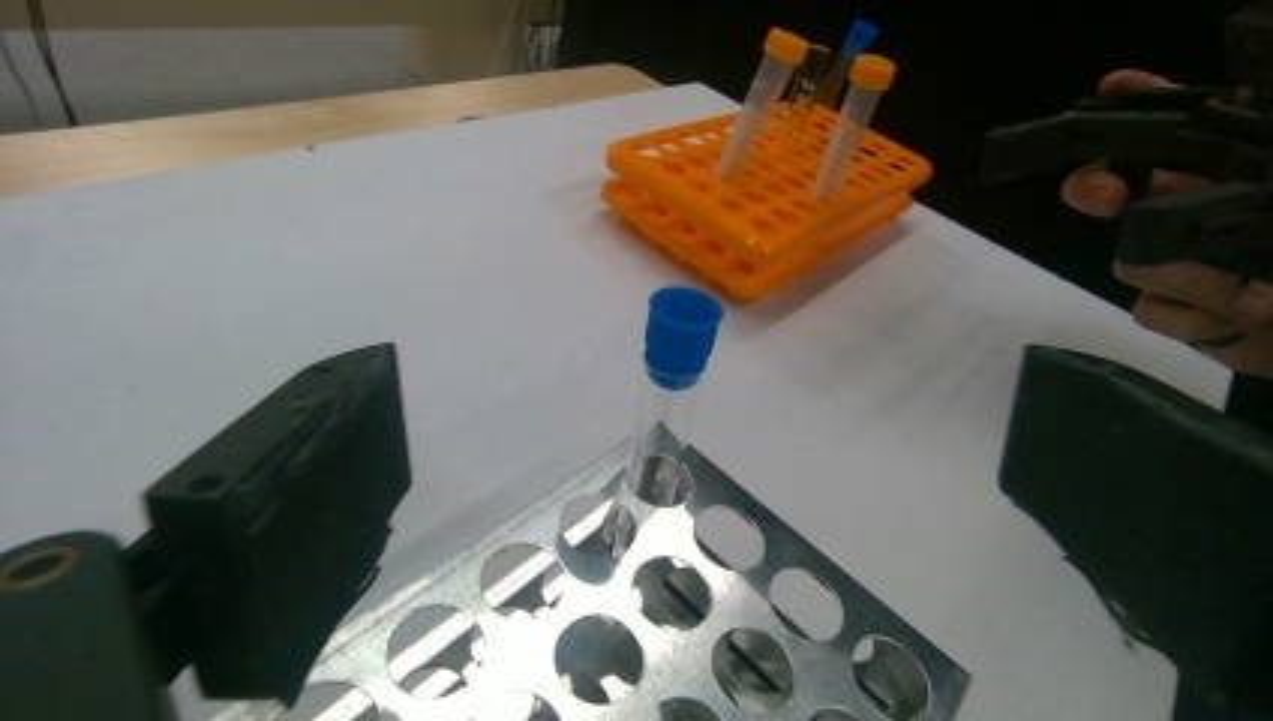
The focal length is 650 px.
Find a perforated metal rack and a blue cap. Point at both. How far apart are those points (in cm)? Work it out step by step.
Perforated metal rack: at (625, 608), depth ≈ 14.4 cm
Blue cap: at (686, 313), depth ≈ 14.5 cm
Offset in the image plane ≈ 6.6 cm
Depth offset = 14.5 - 14.4 = 0.1 cm
Straight-line distance = √(offset in the image plane² + depth offset²) = √(6.6² + 0.1²) = 6.6 cm
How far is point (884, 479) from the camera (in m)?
0.30
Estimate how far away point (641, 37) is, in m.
1.40
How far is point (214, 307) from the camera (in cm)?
28.2
